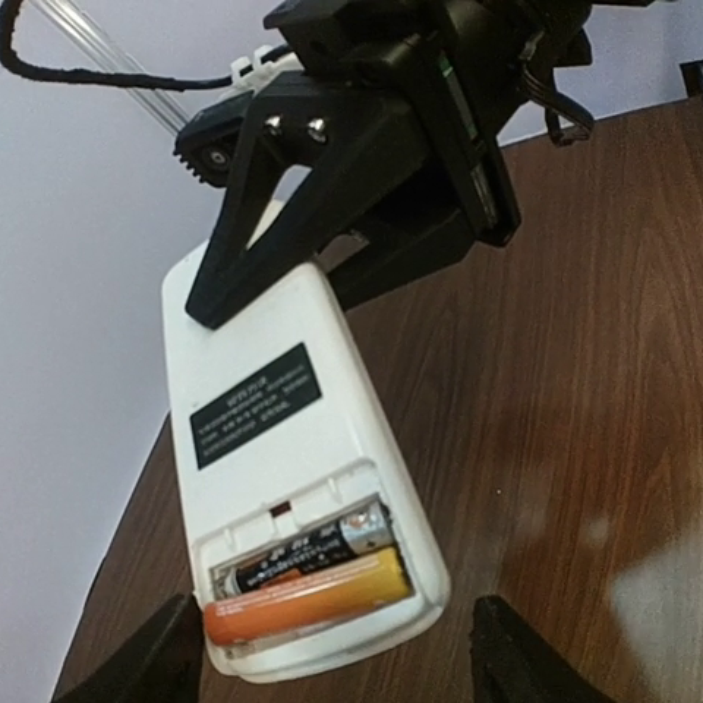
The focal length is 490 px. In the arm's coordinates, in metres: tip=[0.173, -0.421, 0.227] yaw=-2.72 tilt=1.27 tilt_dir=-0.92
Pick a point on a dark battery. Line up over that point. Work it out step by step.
Dark battery: pixel (359, 533)
Going straight down, the gripper lands at: (336, 621)
Error right in the image ~ 0.014 m
Error up in the image ~ 0.012 m
Image right, in the arm's axes = (cos(yaw), sin(yaw)) = (cos(-2.72), sin(-2.72)) = (-0.912, -0.409)
Image up, in the arm's axes = (-sin(yaw), cos(yaw)) = (0.409, -0.912)
Move = error right * image right + error up * image up = 0.014 * (-0.912, -0.409) + 0.012 * (0.409, -0.912) = (-0.008, -0.017) m
Target = tip + move = (0.173, -0.421) + (-0.008, -0.017) = (0.165, -0.438) m
Distance to move = sqrt((-0.008)**2 + (-0.017)**2) = 0.019 m
Lined up before moving (within 0.02 m)? 0.019 < 0.02, so yes
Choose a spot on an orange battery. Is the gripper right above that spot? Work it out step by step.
Orange battery: pixel (350, 589)
Going straight down, the gripper lands at: (336, 621)
Error right in the image ~ 0.012 m
Error up in the image ~ 0.002 m
Image right, in the arm's axes = (cos(yaw), sin(yaw)) = (cos(-2.72), sin(-2.72)) = (-0.912, -0.409)
Image up, in the arm's axes = (-sin(yaw), cos(yaw)) = (0.409, -0.912)
Move = error right * image right + error up * image up = 0.012 * (-0.912, -0.409) + 0.002 * (0.409, -0.912) = (-0.010, -0.007) m
Target = tip + move = (0.173, -0.421) + (-0.010, -0.007) = (0.163, -0.428) m
Distance to move = sqrt((-0.010)**2 + (-0.007)**2) = 0.012 m
Lined up (within 0.02 m)? 0.012 < 0.02, so yes
